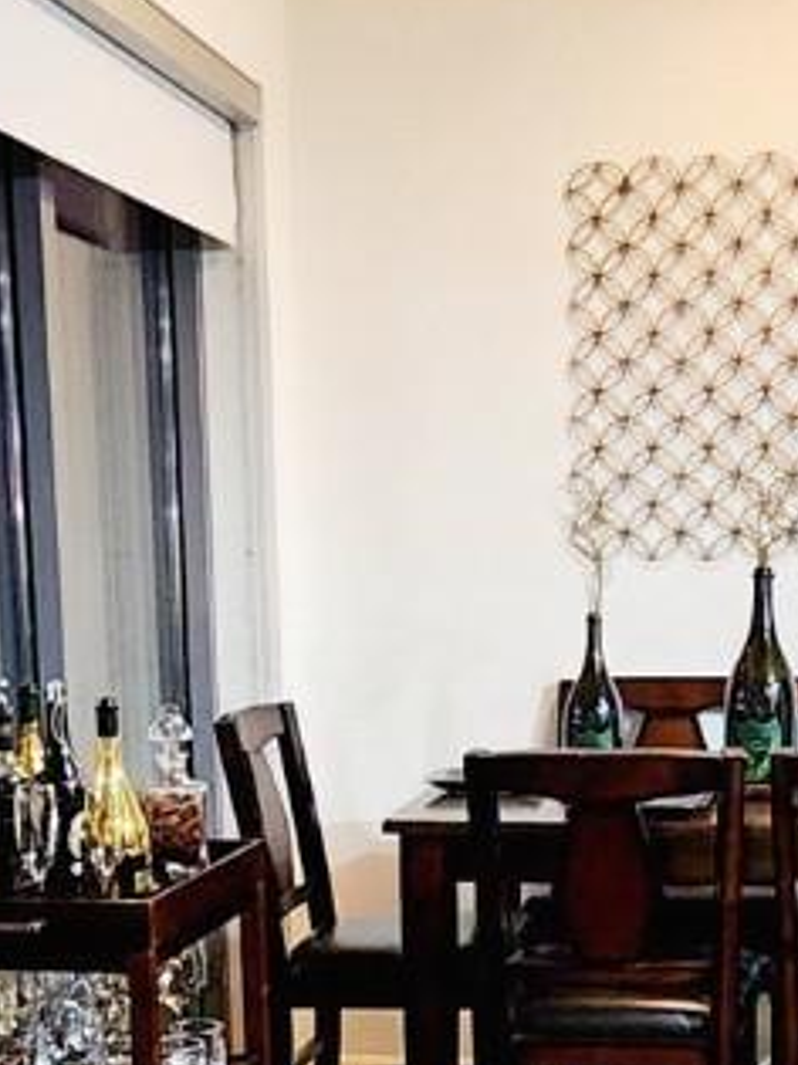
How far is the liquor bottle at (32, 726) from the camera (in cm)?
225.6
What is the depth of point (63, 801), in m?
2.270
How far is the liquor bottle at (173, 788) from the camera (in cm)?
238.7
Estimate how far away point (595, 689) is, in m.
3.523
